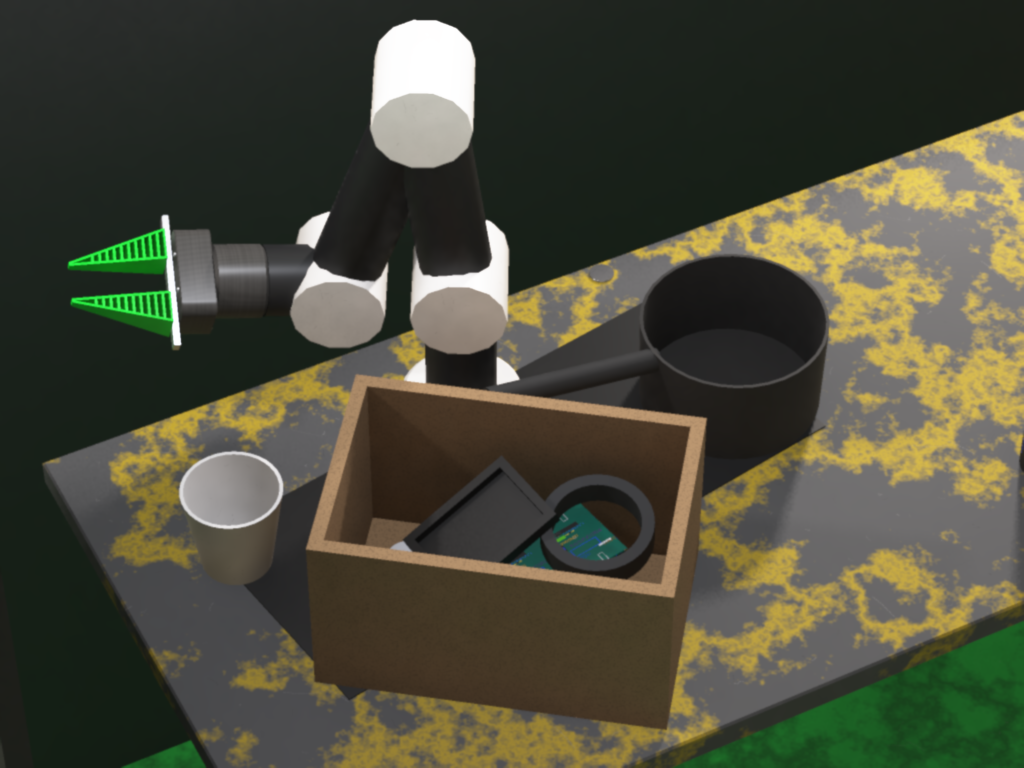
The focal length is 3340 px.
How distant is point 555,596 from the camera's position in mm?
2691

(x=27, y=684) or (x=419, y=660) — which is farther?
(x=27, y=684)

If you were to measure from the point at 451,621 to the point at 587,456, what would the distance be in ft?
0.676

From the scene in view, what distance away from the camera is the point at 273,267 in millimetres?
2942

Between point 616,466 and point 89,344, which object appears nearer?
point 616,466

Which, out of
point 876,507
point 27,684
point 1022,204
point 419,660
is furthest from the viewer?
point 27,684

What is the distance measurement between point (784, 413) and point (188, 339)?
28.02 inches

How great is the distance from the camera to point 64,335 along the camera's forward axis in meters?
3.307

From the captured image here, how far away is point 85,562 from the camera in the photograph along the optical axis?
3.546 m

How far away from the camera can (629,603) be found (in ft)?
8.796

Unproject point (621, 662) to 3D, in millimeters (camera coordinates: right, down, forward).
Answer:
(90, 228, 2736)

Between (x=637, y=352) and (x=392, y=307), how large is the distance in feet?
1.964

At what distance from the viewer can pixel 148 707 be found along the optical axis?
3758 millimetres

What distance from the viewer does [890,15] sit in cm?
357.5

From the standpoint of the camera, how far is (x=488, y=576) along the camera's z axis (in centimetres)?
268.7

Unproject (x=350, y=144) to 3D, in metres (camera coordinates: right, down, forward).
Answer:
(-0.160, -0.238, 3.319)

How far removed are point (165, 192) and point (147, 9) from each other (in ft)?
0.750
